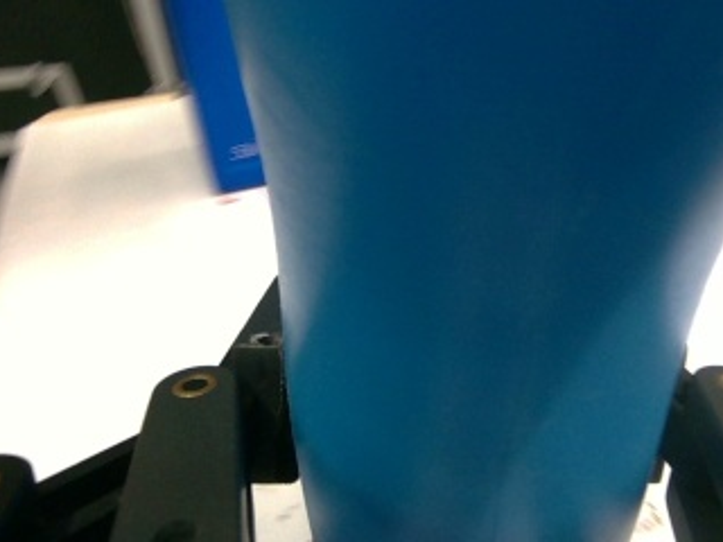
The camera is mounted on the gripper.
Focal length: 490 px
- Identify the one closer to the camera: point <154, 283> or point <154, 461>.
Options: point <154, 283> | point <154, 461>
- point <154, 461>
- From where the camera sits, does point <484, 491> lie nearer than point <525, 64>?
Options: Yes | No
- No
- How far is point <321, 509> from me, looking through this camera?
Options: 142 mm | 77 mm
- 77 mm
